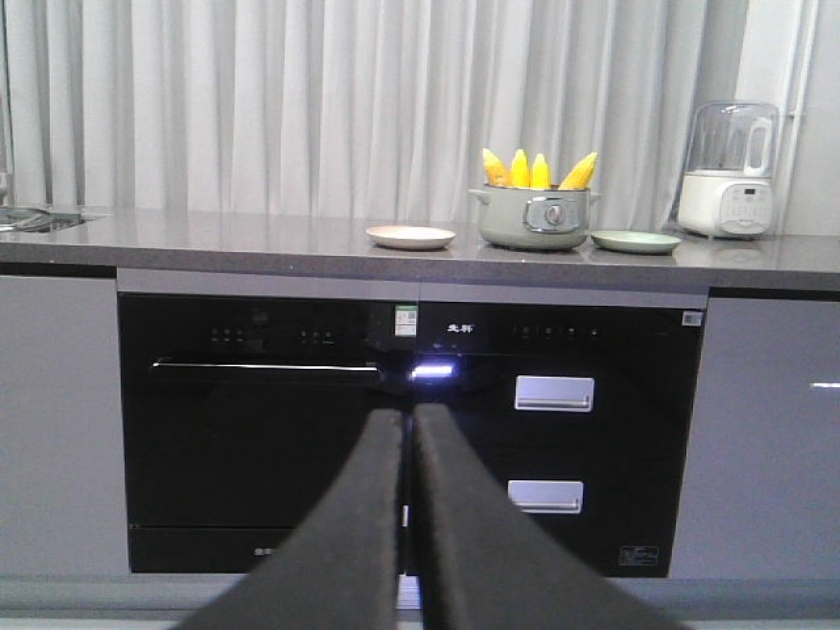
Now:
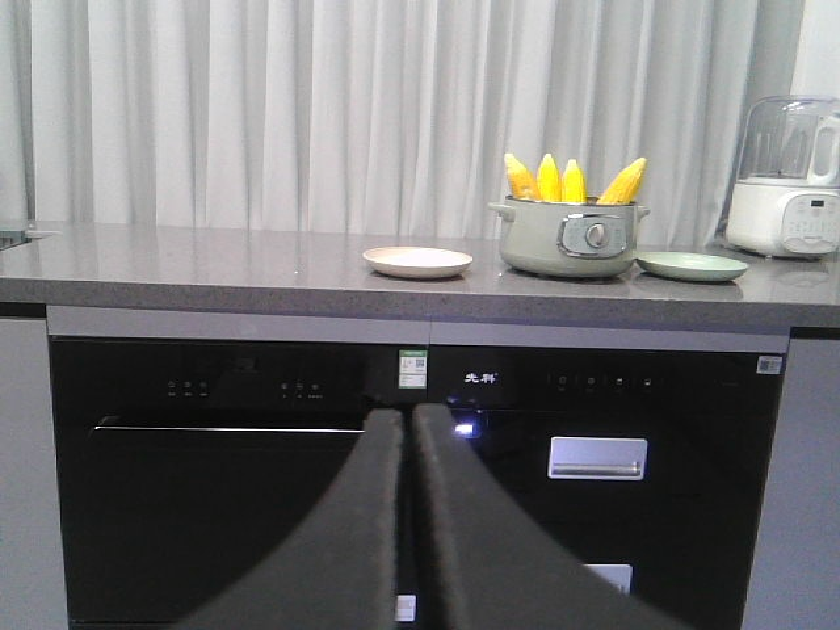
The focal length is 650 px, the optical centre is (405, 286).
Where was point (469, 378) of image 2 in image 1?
[451, 328]
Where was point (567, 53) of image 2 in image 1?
[540, 63]
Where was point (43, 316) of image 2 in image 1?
[114, 277]
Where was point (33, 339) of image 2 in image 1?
[106, 295]
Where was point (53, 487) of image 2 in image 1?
[119, 413]
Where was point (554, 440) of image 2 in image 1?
[519, 378]
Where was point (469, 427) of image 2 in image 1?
[449, 368]
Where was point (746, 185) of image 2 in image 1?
[692, 176]
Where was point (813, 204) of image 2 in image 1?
[746, 192]
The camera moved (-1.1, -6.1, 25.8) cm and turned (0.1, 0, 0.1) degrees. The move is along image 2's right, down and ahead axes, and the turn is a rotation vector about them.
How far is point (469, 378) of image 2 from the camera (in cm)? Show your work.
In image 1: (451, 328)
Lens distortion: small
Without the rotation = (451, 328) rotated by (-0.1, 0, -0.1) degrees = (451, 329)
Disparity in y = 329 - 378 = -49 px
Pixels from centre = 329 - 286 = 43 px
Depth = (focal length × move down - pixels from centre × move ahead) / disparity = (650 × (-6.1) - 43 × 25.8) / (-49) = (-3965 - 1109.4) / (-49) = -5074.4 / (-49) = 103.6 cm
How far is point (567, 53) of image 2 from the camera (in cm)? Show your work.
In image 1: (540, 63)
Lens distortion: small
Without the rotation = (540, 63) rotated by (-0.1, 0, -0.1) degrees = (540, 64)
Disparity in x = 540 - 567 = -27 px
Pixels from centre = 540 - 405 = 135 px
Depth = (focal length × move right - pixels from centre × move ahead) / disparity = (650 × (-1.1) - 135 × 25.8) / (-27) = (-715 - 3483) / (-27) = -4198 / (-27) = 155.5 cm
